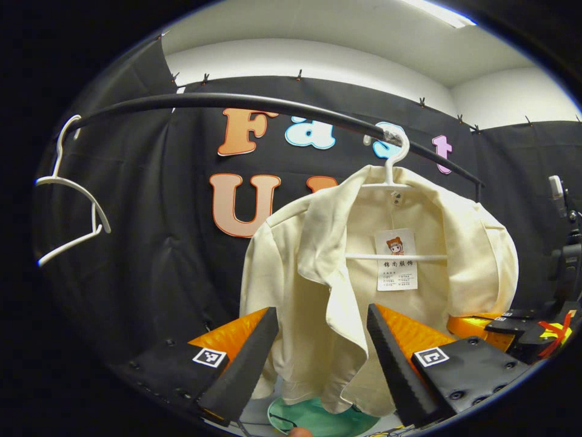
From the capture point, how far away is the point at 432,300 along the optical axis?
18.6 centimetres

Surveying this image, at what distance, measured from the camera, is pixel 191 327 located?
856 millimetres

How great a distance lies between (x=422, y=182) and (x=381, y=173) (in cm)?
5.7

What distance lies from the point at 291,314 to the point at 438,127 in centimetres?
141.6

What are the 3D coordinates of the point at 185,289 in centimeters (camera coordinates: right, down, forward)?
(-60.7, 43.6, 90.1)

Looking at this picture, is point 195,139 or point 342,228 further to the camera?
point 195,139

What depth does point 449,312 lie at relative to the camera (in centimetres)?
15.4

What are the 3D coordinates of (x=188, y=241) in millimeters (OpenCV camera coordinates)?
(-567, 136, 958)

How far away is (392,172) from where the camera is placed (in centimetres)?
22.4

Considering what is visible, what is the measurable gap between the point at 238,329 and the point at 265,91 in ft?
3.871

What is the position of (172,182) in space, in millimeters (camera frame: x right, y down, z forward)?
(-636, -210, 876)

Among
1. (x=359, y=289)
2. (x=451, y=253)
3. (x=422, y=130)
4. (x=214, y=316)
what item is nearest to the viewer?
(x=451, y=253)

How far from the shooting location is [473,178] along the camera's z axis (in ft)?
1.066

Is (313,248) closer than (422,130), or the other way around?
(313,248)

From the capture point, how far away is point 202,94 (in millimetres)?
142

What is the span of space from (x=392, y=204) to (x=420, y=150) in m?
0.123

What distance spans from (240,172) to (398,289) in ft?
2.798

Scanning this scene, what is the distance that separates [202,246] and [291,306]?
2.862ft

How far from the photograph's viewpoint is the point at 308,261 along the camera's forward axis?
22.3cm

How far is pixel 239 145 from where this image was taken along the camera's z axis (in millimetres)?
875

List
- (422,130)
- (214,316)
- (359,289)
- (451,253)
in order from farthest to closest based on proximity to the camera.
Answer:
(214,316), (422,130), (359,289), (451,253)

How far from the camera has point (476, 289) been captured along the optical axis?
132 millimetres
